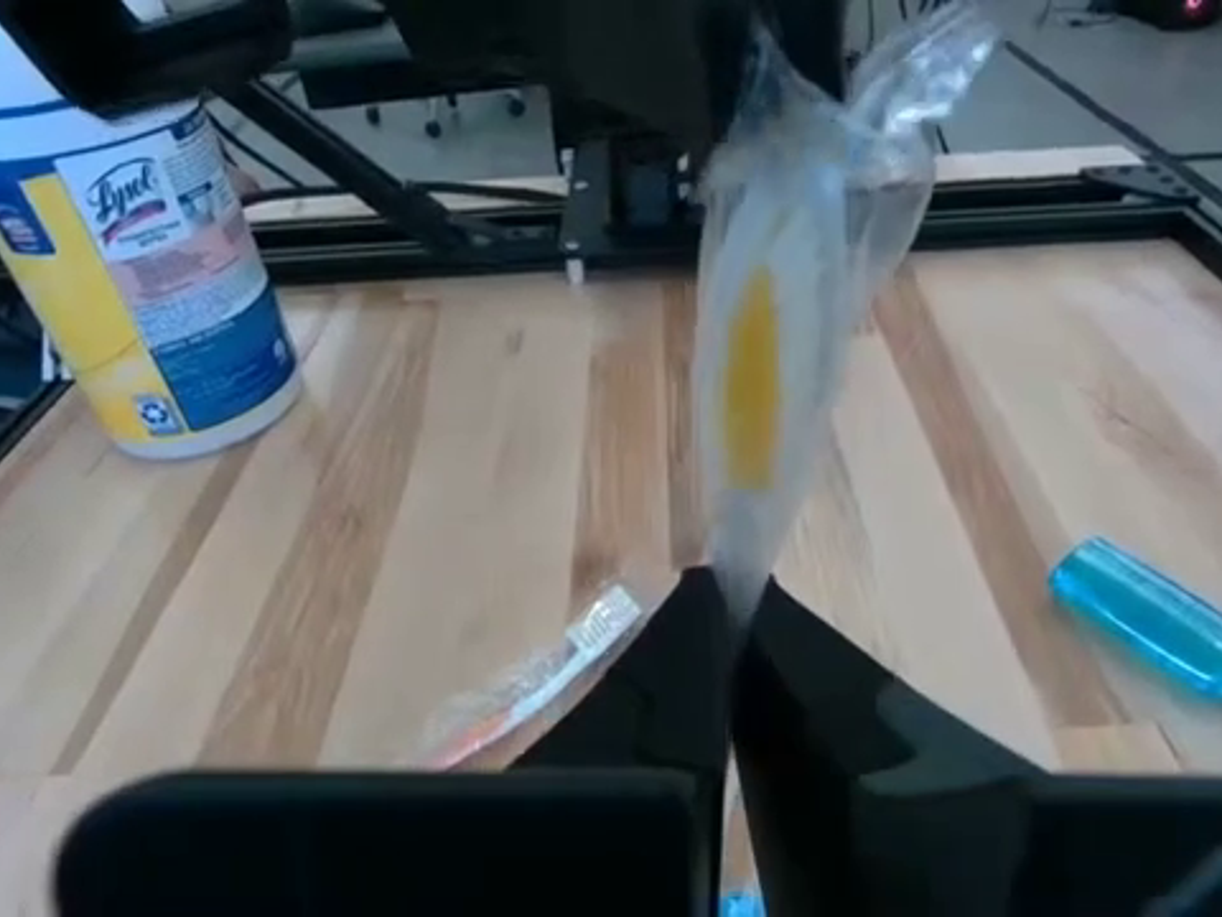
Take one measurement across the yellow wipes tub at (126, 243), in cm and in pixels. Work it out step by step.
Real size ≈ 10.9 cm
Opposite edges: (2, 260), (215, 130)
Size in the image = √((215 − 2)² + (260 − 130)²) = 250 px
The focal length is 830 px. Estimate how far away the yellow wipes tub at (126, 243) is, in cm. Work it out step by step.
Distance from the camera = focal length × real size / size in the image = 830 × 10.9 / 250 = 36.2 cm
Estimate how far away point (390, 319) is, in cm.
54.5
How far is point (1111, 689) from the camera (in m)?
0.302
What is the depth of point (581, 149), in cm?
67.1
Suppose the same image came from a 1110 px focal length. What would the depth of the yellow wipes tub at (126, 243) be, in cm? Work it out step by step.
Distance from the camera = focal length × real size / size in the image = 1110 × 10.9 / 250 = 48.4 cm
